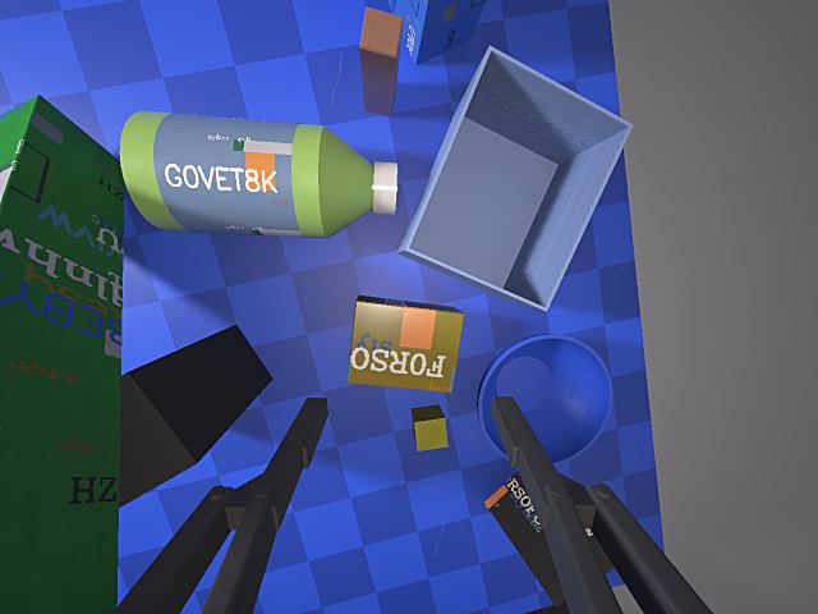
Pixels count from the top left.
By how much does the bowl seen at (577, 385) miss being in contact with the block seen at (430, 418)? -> 2.4 cm
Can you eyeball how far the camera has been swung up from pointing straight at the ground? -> 10 deg
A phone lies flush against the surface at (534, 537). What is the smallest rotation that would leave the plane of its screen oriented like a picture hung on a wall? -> 41 deg
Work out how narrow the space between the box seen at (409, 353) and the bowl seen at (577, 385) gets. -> 1.8 cm
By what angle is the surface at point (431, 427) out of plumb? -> 89 deg
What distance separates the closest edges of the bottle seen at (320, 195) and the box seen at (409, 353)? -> 4.1 cm
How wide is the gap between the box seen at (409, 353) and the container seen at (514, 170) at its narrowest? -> 2.0 cm
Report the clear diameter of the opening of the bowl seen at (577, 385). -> 9.0 cm
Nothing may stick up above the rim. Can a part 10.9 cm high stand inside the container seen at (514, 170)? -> No
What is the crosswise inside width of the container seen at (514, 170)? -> 8.2 cm
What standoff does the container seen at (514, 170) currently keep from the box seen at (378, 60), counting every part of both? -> 3.9 cm
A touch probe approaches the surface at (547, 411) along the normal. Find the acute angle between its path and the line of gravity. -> 43 deg
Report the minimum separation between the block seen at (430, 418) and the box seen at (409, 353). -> 2.3 cm
